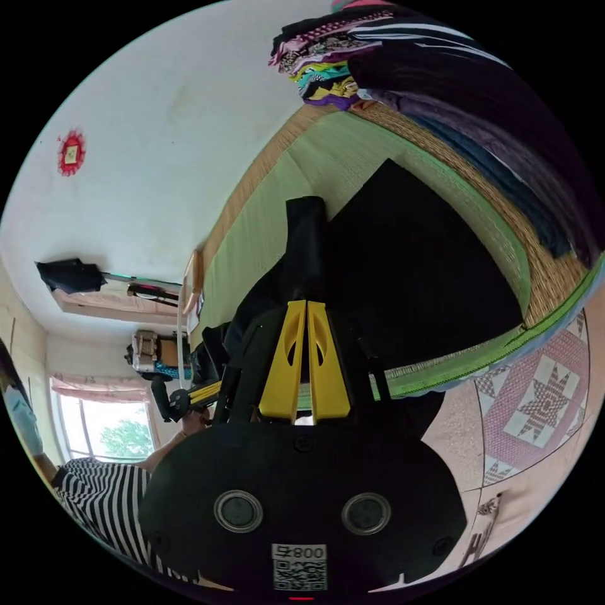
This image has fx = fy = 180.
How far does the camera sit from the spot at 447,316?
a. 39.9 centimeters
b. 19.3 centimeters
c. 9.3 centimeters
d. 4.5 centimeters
b
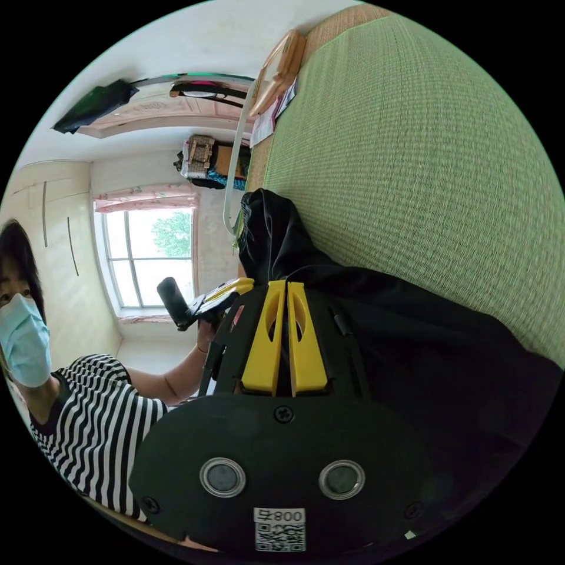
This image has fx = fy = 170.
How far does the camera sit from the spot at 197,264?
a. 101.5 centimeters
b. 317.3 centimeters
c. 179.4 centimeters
b
